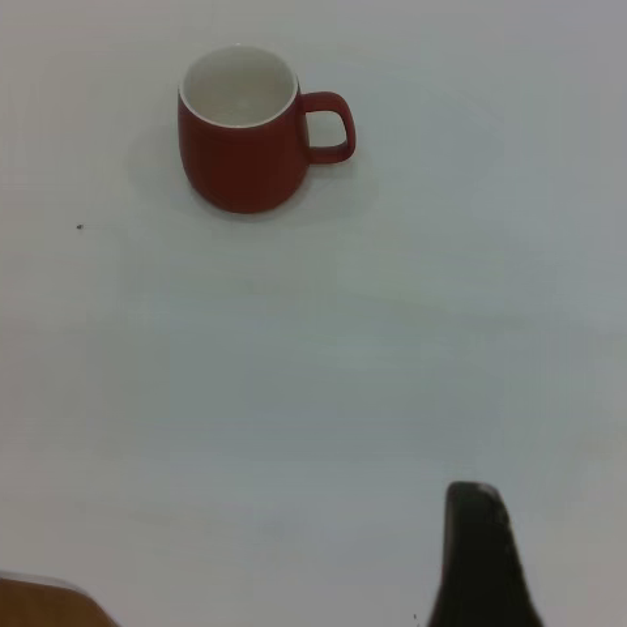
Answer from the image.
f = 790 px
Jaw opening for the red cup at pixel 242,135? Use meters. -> 0.098
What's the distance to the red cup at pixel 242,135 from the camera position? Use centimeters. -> 49.8
